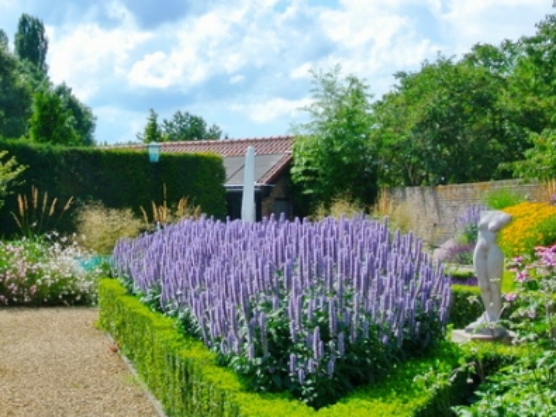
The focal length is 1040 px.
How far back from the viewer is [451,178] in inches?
816

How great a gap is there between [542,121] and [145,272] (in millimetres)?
16094

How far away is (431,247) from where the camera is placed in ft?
54.6

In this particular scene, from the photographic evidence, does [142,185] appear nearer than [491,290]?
No

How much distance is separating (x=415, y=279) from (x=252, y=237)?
50.7 inches

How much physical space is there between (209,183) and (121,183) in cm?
226

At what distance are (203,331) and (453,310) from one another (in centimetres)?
277

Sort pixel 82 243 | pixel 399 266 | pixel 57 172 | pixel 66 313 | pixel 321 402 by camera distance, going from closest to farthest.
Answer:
1. pixel 321 402
2. pixel 399 266
3. pixel 66 313
4. pixel 82 243
5. pixel 57 172

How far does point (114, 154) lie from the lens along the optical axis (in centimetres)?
1806

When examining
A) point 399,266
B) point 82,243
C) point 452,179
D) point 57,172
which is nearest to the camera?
point 399,266

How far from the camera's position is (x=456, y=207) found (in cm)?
1717

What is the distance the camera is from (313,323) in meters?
4.06

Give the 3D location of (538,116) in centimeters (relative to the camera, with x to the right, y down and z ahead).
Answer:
(525, -187, 2148)

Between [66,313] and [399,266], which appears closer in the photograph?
[399,266]

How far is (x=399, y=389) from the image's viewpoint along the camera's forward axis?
12.9ft

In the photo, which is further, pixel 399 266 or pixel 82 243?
pixel 82 243

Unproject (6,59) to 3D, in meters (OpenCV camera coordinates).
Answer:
(-8.81, -4.82, 33.02)

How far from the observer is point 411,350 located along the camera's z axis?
453 centimetres

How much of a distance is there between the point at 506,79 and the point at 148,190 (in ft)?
29.2

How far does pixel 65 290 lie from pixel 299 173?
40.9ft

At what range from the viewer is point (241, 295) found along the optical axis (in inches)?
168

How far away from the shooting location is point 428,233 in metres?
18.0

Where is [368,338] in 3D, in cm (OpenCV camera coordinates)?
(35, 51, 411)
